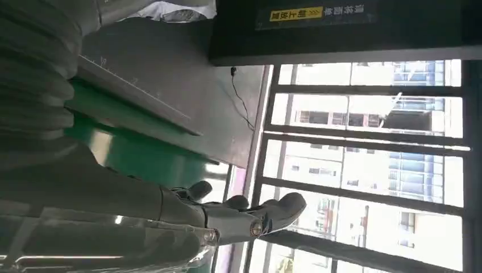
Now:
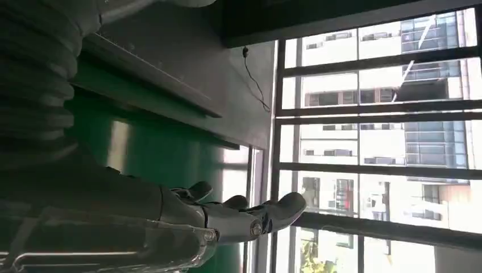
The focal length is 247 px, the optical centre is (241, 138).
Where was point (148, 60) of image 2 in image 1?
[123, 77]
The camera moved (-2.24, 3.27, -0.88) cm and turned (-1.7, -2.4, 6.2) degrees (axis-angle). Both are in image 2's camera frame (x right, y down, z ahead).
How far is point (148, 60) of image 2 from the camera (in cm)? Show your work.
Match in image 1: (123, 77)
Lens distortion: small
Without the rotation = (123, 77) rotated by (1.7, 2.4, -6.2) degrees = (129, 83)
Shift in y = 83 - 60 = 23 px
Pixels from centre = 83 - 138 = -55 px
Depth = (focal length * move down - pixels from centre * move ahead) / shift = (247 * 3.27 - (-55) * (-0.88)) / 23 = (807.69 - 48.4) / 23 = 759.29 / 23 = 33.0 cm
